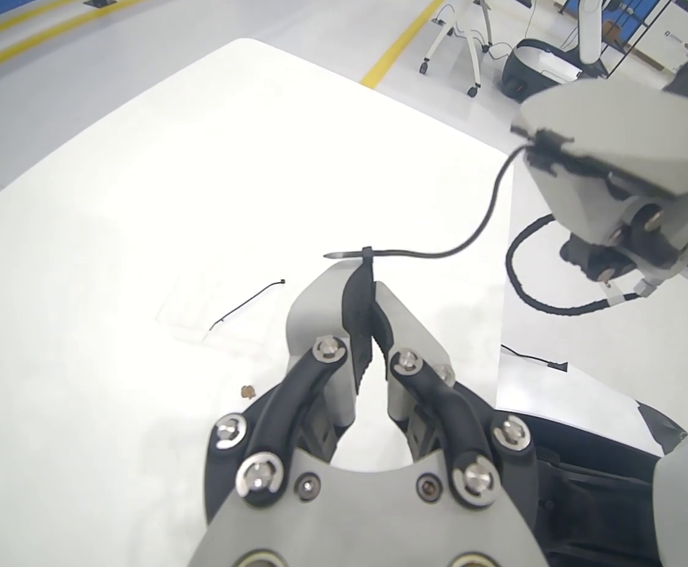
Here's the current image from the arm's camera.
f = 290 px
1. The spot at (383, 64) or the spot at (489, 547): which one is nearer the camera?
the spot at (489, 547)
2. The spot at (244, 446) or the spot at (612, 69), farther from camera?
the spot at (612, 69)
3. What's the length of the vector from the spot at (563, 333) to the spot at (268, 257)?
around 137 cm
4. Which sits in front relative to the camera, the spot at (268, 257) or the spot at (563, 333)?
the spot at (268, 257)
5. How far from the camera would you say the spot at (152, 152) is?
around 38 cm
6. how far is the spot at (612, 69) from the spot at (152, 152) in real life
around 497 cm
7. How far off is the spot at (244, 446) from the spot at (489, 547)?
around 6 cm
